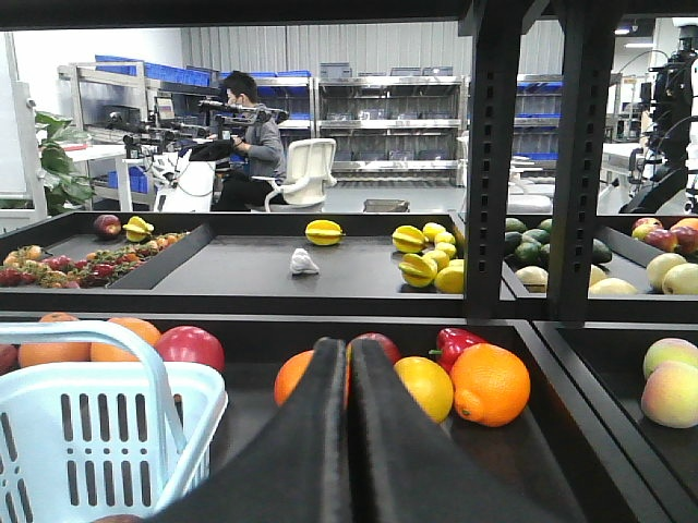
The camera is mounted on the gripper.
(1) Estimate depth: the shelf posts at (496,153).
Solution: I'd say 0.793 m.
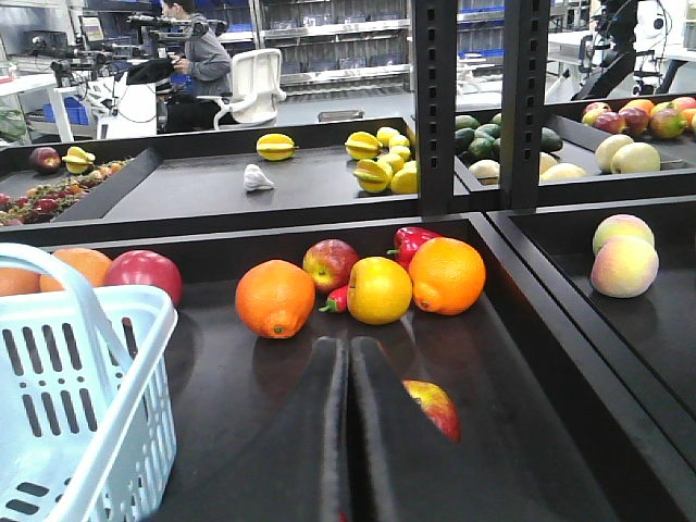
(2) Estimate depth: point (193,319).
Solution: I'd say 0.729 m.
